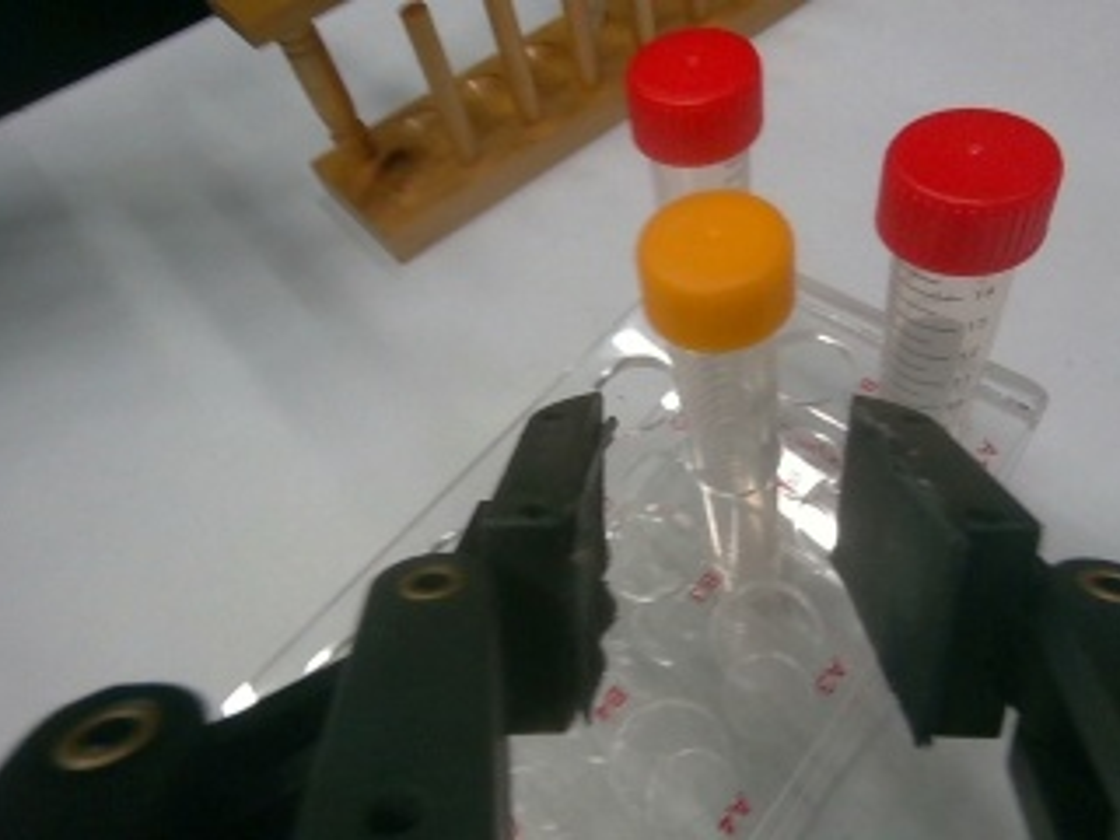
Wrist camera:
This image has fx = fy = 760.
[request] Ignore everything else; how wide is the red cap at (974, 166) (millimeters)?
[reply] ~20 mm
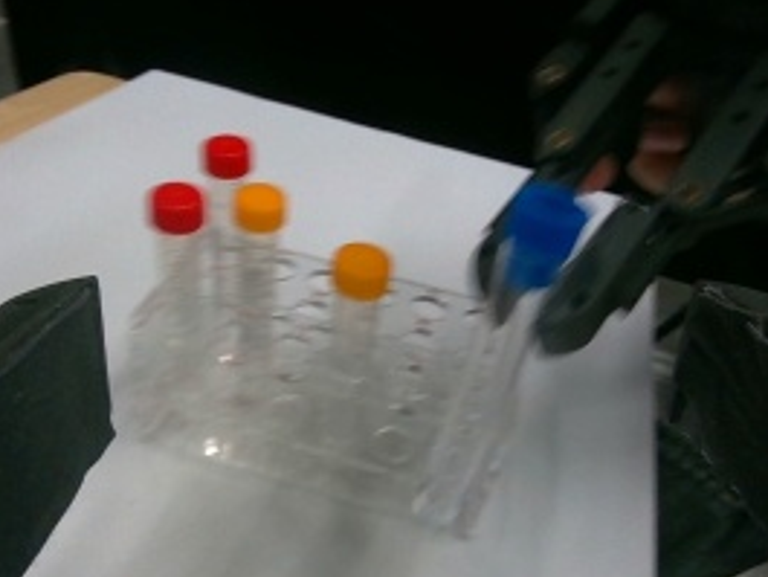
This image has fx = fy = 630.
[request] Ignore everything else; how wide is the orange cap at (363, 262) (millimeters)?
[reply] ~19 mm
